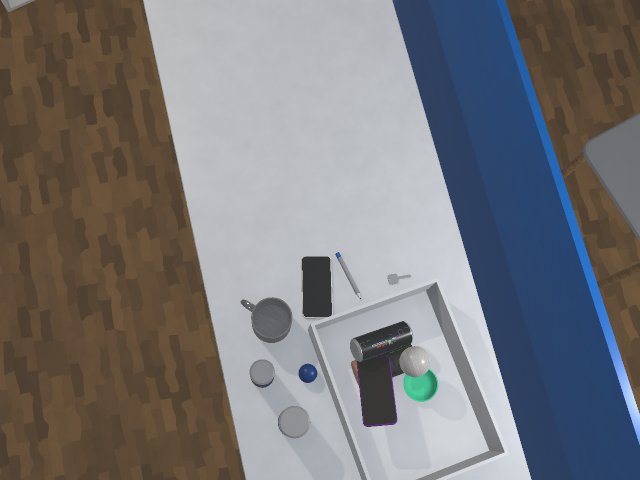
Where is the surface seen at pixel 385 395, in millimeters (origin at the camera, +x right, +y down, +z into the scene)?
(140, 333, 1662)

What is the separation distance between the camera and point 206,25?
1.941 metres

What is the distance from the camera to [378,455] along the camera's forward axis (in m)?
1.724

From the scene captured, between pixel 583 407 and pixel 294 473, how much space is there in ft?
2.260

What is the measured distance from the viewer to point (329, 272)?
5.930 ft

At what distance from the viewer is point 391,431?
1.738 meters

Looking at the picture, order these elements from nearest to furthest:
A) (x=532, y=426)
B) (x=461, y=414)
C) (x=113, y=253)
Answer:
(x=461, y=414) < (x=532, y=426) < (x=113, y=253)

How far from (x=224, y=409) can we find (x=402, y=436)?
0.953 meters

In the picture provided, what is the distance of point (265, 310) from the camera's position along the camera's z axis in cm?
178.1

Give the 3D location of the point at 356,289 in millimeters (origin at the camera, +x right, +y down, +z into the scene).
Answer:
(85, 115, 1800)

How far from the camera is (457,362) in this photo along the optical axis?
1758 mm

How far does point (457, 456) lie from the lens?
1.735 metres

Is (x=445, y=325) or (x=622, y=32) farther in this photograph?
(x=622, y=32)

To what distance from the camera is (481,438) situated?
68.81 inches

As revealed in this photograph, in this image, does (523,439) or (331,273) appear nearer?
(331,273)

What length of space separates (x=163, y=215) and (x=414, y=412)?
1.286 meters

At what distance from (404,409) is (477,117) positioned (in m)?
0.815
